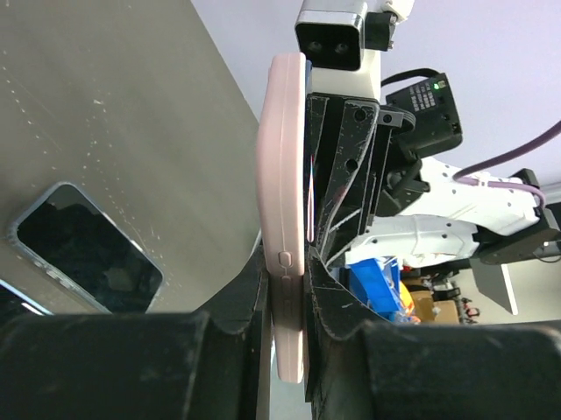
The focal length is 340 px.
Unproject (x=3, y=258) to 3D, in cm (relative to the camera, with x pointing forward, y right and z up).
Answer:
(26.2, -21.9, -3.7)

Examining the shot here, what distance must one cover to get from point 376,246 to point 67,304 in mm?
399

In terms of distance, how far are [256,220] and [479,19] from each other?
0.506 metres

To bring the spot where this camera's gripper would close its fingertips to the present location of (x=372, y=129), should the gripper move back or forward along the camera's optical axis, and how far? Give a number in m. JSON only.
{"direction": "forward", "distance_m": 0.072}

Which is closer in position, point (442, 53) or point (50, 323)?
point (50, 323)

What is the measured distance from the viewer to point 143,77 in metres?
0.444

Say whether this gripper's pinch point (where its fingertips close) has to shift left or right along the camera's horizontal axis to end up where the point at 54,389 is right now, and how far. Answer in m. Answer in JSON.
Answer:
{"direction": "left", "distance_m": 0.022}

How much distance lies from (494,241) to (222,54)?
0.591 meters

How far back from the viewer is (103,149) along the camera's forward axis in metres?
0.366

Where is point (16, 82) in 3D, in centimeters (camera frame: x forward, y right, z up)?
(30.0, -23.8, 11.4)

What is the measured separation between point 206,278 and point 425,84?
35.0cm

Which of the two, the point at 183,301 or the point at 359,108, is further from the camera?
the point at 183,301

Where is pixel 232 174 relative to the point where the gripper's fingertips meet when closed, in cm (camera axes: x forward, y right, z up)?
(43.4, -9.0, 8.0)

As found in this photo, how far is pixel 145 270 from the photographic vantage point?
368 mm

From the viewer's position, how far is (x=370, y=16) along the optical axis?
0.668 feet

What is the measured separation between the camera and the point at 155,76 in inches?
18.32

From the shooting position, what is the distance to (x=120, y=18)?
43.1 centimetres

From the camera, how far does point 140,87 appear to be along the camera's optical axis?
0.435 meters

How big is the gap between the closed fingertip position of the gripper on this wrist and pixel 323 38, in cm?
14.3

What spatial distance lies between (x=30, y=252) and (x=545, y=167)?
0.940m

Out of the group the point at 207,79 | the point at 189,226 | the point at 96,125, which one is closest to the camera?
the point at 96,125

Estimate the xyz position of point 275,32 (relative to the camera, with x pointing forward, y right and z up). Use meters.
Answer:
(0.653, -0.018, 0.341)

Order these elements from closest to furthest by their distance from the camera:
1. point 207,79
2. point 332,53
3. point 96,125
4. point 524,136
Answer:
point 332,53 < point 96,125 < point 207,79 < point 524,136

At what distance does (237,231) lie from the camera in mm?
559

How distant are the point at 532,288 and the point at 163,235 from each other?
5186mm

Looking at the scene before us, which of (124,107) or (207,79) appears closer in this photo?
(124,107)

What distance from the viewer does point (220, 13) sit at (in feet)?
2.106
